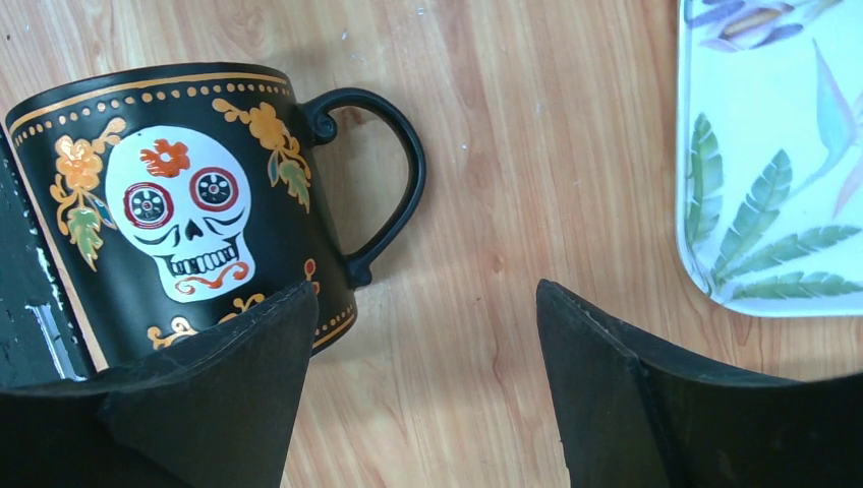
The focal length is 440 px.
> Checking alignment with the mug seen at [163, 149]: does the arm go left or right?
The answer is left.
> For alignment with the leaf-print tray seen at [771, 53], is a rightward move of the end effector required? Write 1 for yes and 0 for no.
1
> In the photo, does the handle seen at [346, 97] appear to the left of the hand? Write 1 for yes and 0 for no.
1
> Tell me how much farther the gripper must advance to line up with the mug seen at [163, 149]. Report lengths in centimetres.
Approx. 2.9 cm.
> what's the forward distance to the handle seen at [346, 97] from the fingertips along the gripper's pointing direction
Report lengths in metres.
0.102 m along the approach axis.
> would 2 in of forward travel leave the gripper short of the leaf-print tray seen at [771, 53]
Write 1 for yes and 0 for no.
1
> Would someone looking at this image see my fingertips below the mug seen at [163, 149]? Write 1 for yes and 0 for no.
1.
